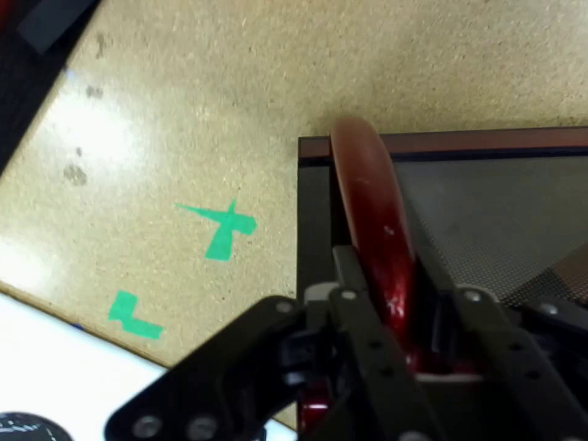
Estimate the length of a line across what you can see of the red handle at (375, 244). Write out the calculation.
Physical size ≈ 1.9 cm
Edges: (356, 249), (410, 237)
Size in pixels = √((410 - 356)² + (249 - 237)²) = 55 px
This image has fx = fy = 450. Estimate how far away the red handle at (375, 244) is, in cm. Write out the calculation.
Distance from the camera = focal length × physical size / size in pixels = 450 × 1.9 / 55 = 15.5 cm
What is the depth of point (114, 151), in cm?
39.4
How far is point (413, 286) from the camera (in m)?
0.148
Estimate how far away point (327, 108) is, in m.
0.378
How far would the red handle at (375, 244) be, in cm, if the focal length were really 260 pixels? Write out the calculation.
Distance from the camera = focal length × physical size / size in pixels = 260 × 1.9 / 55 = 9.0 cm
